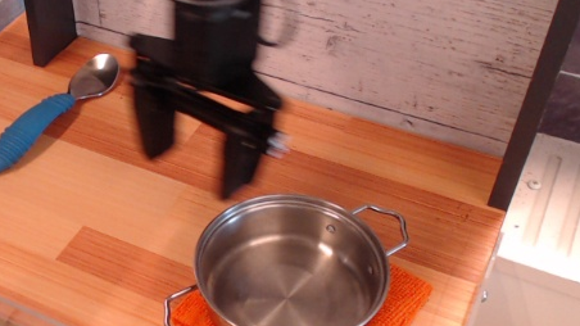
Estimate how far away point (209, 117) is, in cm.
42.1
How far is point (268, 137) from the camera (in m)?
0.40
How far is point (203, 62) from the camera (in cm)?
39.7
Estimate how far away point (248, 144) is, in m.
0.40
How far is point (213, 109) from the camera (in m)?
0.42
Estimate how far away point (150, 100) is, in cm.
43.7
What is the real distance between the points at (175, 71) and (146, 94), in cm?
2.7
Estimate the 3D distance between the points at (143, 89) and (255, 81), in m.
0.07
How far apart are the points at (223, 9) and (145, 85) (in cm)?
7.5
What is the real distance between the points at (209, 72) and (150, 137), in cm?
7.0
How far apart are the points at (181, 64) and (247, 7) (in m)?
0.04
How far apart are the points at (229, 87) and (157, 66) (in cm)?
5.7
